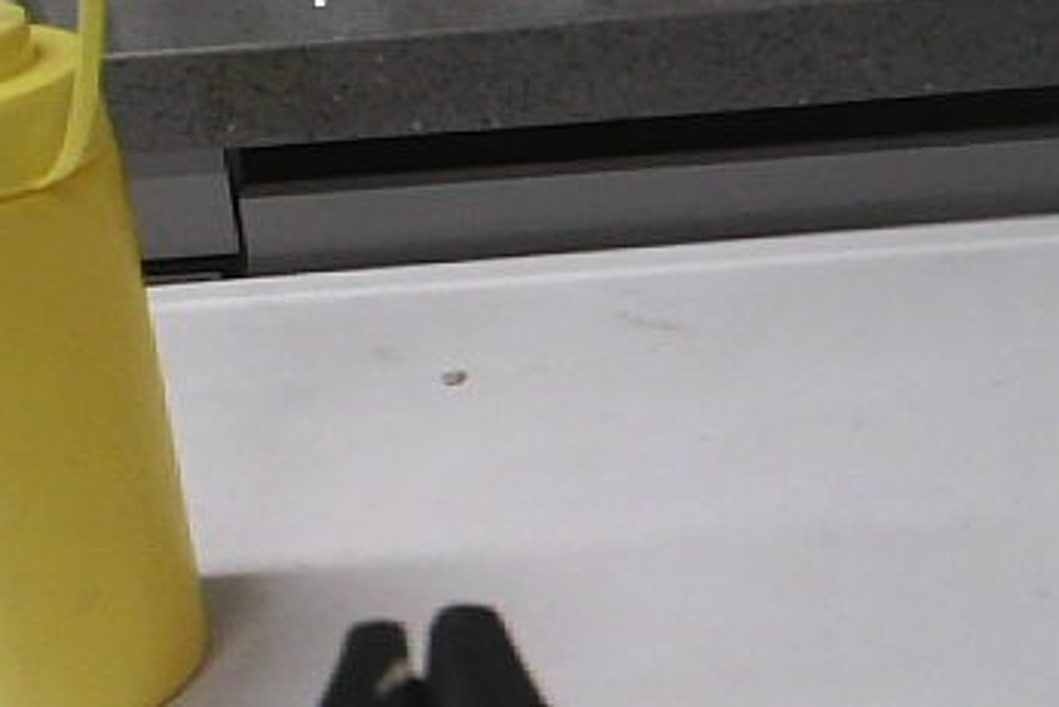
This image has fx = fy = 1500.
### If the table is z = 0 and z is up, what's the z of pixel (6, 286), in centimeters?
12.6 centimetres

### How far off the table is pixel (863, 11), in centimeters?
8.9 centimetres

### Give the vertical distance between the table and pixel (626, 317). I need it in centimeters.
0.0 centimetres

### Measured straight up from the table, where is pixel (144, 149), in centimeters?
5.9 centimetres

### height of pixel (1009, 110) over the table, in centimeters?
3.6 centimetres

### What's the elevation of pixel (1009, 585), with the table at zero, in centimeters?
0.0 centimetres

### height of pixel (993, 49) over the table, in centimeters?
7.0 centimetres

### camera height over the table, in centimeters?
26.0 centimetres

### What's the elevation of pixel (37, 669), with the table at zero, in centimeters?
2.4 centimetres

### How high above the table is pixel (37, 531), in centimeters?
6.4 centimetres

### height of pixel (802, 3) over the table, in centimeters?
9.3 centimetres

